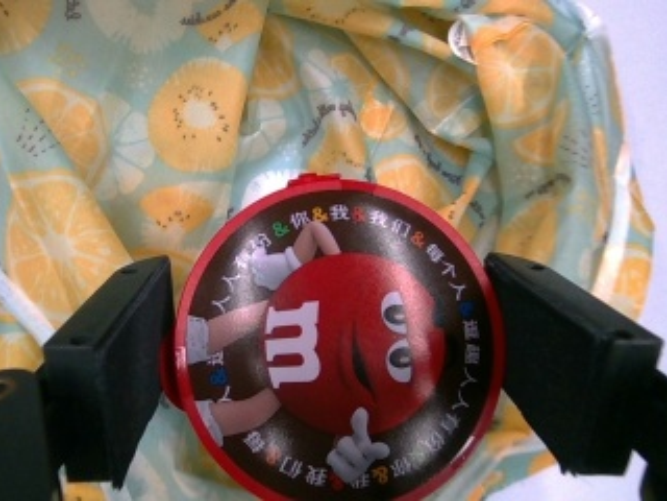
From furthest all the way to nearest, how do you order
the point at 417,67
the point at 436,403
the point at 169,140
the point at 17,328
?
the point at 417,67 → the point at 169,140 → the point at 17,328 → the point at 436,403

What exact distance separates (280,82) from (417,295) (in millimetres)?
146

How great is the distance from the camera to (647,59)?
0.284m

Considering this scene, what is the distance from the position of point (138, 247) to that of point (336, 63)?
0.120m

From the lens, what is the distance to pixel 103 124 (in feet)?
0.566

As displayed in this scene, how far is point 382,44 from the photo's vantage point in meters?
0.203

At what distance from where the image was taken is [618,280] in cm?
20.6

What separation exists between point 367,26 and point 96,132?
0.119m

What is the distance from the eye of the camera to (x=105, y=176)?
17.5 cm

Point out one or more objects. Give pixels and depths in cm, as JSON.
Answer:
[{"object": "round red tin", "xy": [338, 349], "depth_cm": 8.5}]

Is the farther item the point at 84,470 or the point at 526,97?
the point at 526,97

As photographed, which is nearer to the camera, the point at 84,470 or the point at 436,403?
the point at 84,470

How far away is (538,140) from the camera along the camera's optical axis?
201mm

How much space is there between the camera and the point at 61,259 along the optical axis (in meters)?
0.139

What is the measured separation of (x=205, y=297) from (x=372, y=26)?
153mm

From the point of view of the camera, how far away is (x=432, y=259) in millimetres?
89

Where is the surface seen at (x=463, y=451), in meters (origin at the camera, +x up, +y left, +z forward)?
(-0.038, -0.024, 0.087)

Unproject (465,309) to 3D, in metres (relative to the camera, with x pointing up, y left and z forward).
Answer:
(-0.011, -0.025, 0.090)
